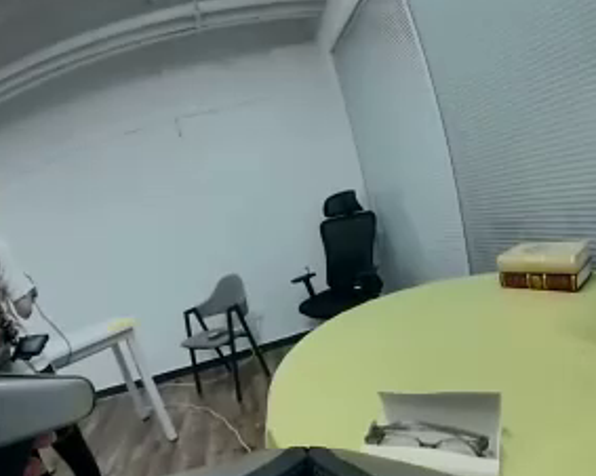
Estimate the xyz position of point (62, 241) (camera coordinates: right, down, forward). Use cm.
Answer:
(-200.8, -2.4, 238.1)

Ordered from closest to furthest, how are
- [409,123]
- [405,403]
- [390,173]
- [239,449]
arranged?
[405,403]
[239,449]
[409,123]
[390,173]

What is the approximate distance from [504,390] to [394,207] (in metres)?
1.882

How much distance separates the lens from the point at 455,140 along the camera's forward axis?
1405mm

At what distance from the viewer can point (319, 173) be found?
2.674m

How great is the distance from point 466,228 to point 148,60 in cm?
283.2

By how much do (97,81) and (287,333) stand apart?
2.787m

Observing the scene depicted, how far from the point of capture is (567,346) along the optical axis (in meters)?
0.429

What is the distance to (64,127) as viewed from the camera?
2.405 metres

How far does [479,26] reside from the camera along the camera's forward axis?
1071mm

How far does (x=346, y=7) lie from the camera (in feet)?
6.723

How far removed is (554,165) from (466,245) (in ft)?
2.143

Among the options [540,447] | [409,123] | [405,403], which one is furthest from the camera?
[409,123]

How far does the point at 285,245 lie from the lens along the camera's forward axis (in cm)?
263.8

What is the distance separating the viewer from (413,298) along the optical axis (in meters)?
0.928

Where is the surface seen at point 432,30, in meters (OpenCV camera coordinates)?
(0.628, -1.012, 1.345)

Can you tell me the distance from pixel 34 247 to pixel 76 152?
892 millimetres

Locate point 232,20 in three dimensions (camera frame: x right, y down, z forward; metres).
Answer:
(-0.505, -1.695, 2.247)

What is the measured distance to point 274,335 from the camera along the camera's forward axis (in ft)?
8.611

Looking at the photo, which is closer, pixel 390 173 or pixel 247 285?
pixel 390 173

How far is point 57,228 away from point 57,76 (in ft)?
4.112

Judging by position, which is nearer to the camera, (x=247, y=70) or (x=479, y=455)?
(x=479, y=455)
